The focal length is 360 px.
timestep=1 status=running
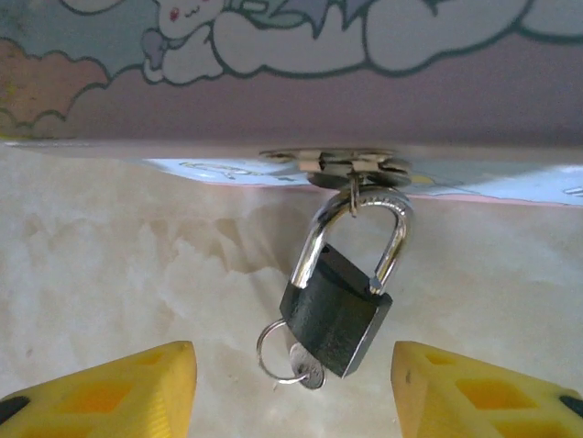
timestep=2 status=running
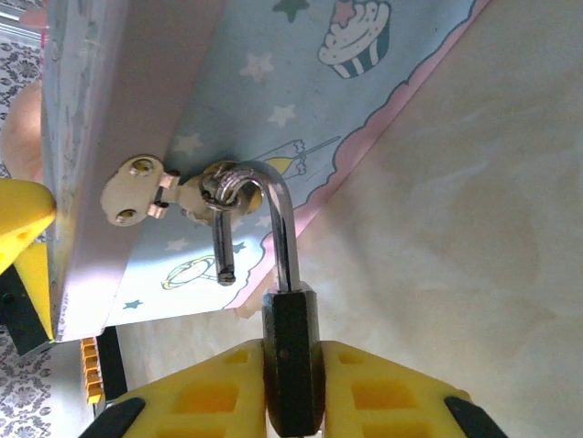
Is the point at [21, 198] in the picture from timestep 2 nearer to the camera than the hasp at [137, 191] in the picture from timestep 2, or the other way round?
The hasp at [137, 191] in the picture from timestep 2 is nearer the lens.
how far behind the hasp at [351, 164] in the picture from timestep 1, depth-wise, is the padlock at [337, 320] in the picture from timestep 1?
0.036m, approximately.
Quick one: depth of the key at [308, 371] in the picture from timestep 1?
Close to 0.124m.
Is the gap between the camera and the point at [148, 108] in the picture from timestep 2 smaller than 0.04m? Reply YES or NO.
NO
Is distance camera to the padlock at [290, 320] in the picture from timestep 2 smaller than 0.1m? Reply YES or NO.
YES
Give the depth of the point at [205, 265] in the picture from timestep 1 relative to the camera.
0.146m from the camera.
